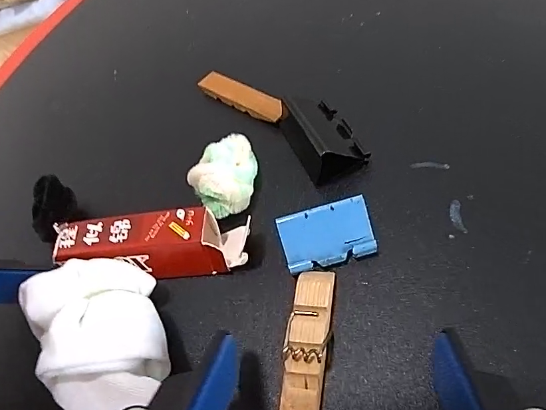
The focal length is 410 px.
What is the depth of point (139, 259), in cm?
14.3
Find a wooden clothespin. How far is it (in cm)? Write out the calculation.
Position in the image: (308, 333)
Edge pixels: (281, 354), (326, 360)
Size in pixels = √((326 - 281)² + (360 - 354)²) = 45 px
Real size ≈ 1.4 cm
Depth = focal length · real size / size in pixels = 410 · 1.4 / 45 = 12.8 cm
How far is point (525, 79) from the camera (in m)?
0.182
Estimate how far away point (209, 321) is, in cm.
13.8
